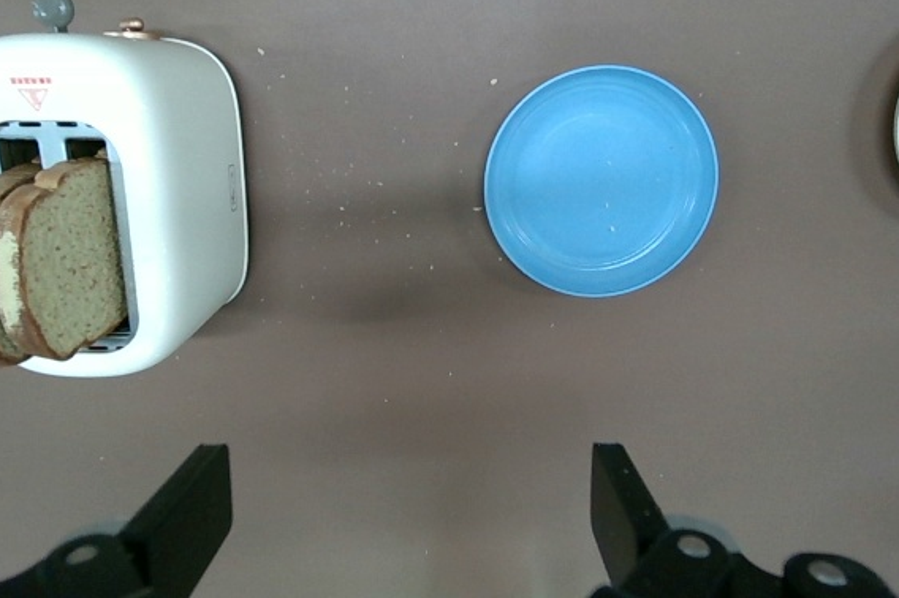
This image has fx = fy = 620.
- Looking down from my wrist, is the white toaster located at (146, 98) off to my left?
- Yes.
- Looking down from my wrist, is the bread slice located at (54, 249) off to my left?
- Yes.
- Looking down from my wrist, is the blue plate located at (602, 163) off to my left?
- No.
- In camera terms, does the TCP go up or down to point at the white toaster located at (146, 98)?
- Up.
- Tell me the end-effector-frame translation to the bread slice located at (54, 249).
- Left 211 mm, then up 33 mm, then forward 177 mm.
